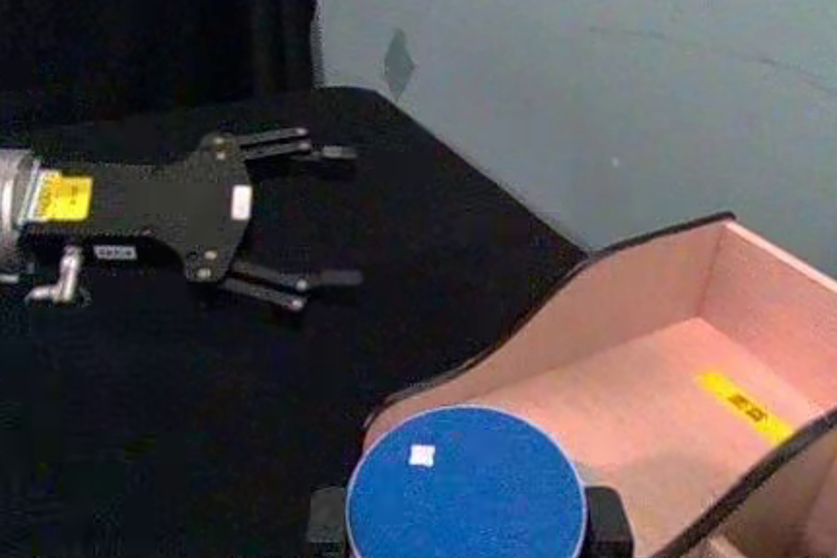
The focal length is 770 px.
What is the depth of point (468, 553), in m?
0.143
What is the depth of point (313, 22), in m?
0.991
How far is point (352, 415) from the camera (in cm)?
43.4
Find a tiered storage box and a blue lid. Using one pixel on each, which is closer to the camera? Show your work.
Tiered storage box: at (669, 374), depth ≈ 34.2 cm
Blue lid: at (459, 516), depth ≈ 14.7 cm
Comparison: 14.7 < 34.2
Closer to the camera: blue lid
